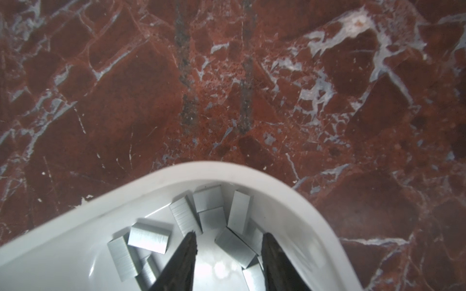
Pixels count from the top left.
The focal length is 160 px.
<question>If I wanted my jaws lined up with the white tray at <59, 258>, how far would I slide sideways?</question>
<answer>93 millimetres to the left</answer>
